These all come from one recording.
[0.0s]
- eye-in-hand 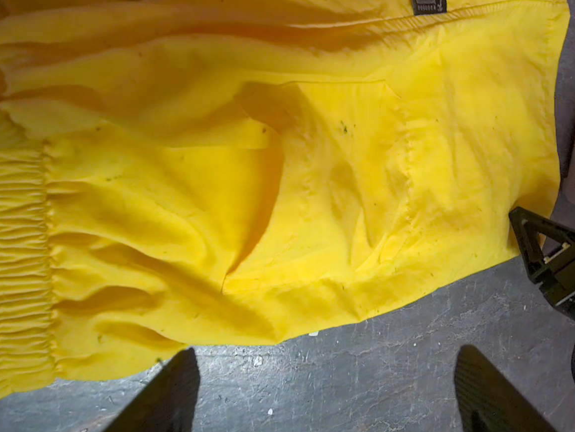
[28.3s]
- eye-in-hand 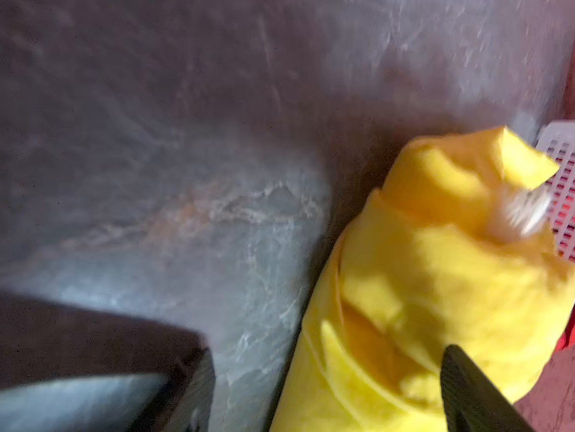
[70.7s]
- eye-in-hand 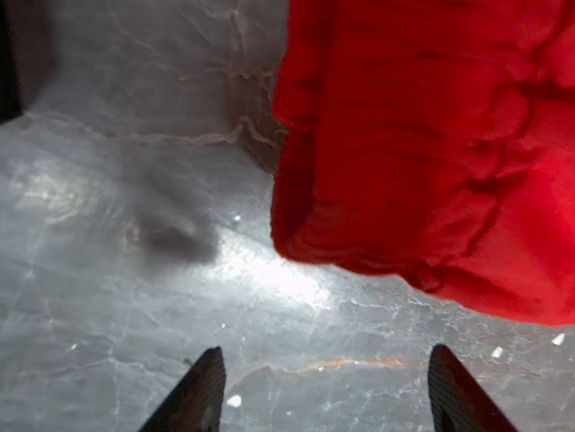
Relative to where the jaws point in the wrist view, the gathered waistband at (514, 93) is 0.070 m up.
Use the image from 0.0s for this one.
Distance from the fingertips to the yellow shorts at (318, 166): 0.126 m.
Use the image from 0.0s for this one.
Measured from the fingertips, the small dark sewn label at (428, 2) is 0.258 m away.
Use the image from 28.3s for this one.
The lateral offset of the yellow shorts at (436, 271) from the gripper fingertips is 0.034 m to the right.
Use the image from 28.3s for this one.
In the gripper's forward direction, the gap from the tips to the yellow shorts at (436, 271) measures 0.017 m.
